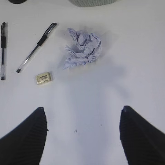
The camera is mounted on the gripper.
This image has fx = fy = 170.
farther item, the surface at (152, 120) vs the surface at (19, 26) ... surface at (19, 26)
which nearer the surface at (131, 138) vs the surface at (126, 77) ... surface at (131, 138)
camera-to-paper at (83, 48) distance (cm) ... 36.7
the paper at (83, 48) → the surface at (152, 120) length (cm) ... 20.6
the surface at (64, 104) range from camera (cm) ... 38.2
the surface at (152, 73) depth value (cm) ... 34.9
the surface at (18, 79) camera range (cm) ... 41.4
